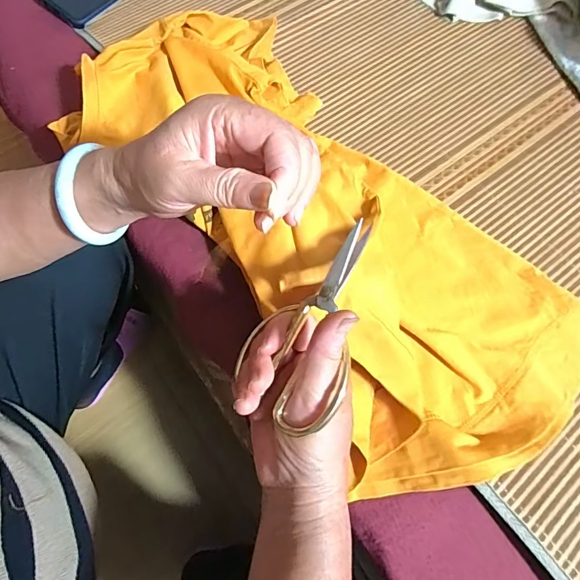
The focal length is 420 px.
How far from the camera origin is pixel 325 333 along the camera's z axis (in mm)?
257

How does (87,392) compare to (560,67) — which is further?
(87,392)

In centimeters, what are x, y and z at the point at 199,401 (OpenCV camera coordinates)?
(-17.1, 19.9, 76.2)

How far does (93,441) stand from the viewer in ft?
2.336

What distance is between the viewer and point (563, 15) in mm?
530

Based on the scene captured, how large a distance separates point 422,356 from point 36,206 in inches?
13.04

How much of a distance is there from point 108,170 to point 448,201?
1.100ft

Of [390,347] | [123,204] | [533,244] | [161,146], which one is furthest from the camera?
[533,244]

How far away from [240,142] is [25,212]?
186mm

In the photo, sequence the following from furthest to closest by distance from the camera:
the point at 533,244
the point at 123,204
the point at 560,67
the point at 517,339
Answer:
the point at 560,67, the point at 533,244, the point at 517,339, the point at 123,204

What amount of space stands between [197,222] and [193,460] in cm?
49.9

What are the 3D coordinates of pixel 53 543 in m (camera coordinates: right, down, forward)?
(-0.183, 0.193, 0.314)

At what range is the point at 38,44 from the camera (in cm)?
45.4

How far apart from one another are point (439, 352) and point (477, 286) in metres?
0.082

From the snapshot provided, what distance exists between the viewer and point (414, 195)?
0.433 m

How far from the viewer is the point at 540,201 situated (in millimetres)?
461

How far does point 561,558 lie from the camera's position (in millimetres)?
346

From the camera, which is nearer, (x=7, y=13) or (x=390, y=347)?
(x=390, y=347)

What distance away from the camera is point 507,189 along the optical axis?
0.458 m

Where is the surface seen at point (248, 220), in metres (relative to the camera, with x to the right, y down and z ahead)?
(-0.040, -0.064, 0.369)

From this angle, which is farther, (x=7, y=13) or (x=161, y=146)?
(x=7, y=13)

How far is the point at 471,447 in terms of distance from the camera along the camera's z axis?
33.7 cm

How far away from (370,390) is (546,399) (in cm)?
14.3
